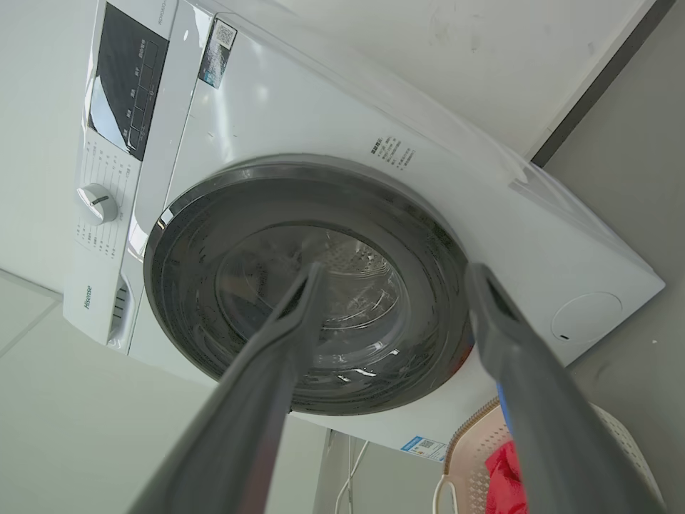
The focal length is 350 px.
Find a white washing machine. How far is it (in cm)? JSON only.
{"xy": [274, 161], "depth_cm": 39.8}
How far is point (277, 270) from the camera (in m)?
0.553
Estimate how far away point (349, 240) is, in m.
0.530
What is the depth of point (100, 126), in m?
0.429
